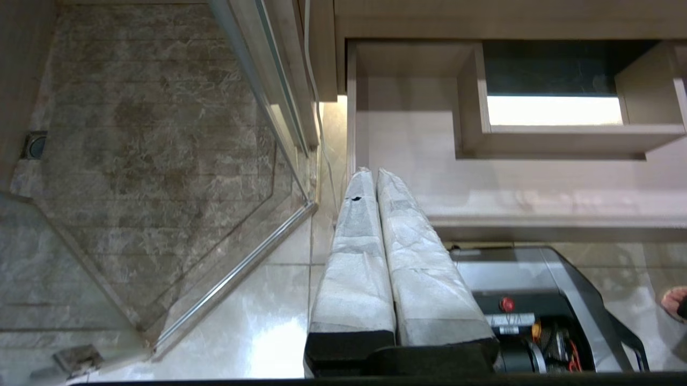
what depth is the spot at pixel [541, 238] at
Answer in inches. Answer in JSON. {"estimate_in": 26.8}
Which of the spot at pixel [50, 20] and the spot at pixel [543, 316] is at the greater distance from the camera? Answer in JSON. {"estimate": "spot at pixel [50, 20]"}
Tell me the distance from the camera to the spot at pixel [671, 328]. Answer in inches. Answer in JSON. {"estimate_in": 35.6}
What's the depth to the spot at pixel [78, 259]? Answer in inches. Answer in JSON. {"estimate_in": 35.2}
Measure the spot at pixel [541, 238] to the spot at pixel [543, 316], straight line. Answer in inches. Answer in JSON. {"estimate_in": 5.9}
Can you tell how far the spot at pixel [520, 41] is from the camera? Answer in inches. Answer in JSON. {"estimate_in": 33.5}
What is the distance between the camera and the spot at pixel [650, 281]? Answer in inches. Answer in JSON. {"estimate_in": 36.8}
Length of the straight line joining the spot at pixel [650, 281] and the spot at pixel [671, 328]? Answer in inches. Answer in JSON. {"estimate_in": 4.8}
